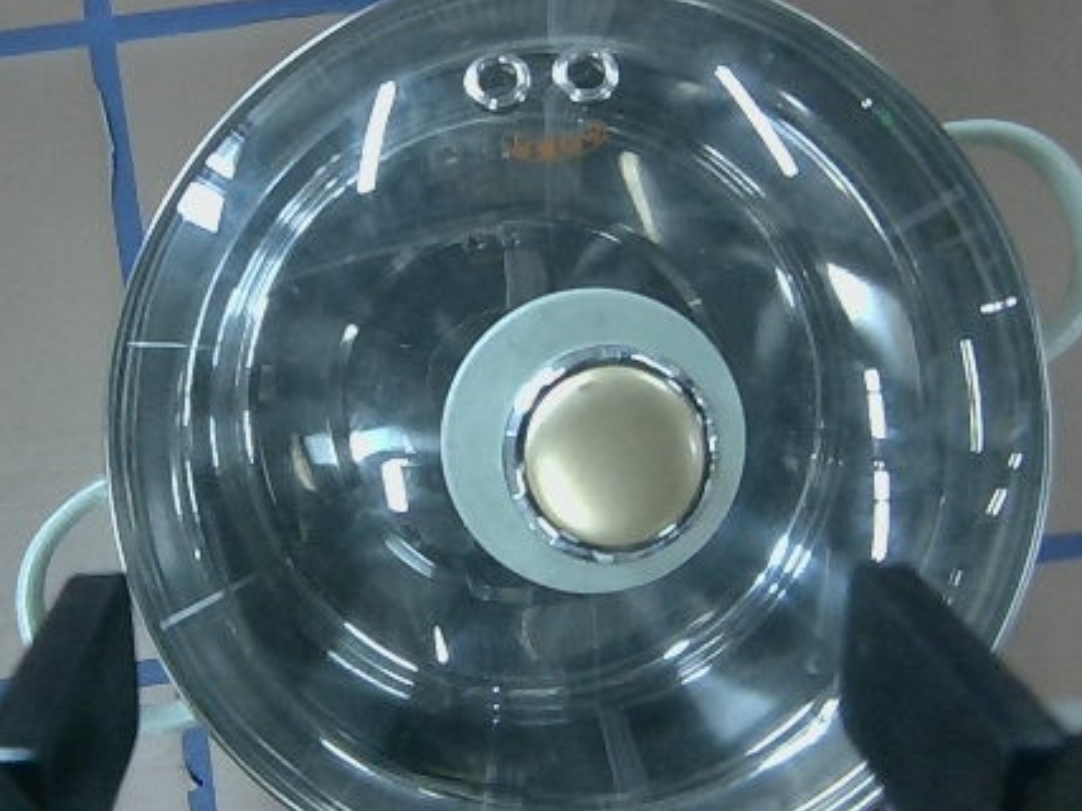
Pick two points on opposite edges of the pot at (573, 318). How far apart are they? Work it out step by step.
Actual size: about 24.1 cm
Opposite edges: (133, 283), (1025, 580)
Apparent size = sqrt((1025 - 133)^2 + (580 - 283)^2) = 940 px
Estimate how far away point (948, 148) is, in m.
0.295
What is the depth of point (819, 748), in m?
0.308
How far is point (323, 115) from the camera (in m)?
0.305
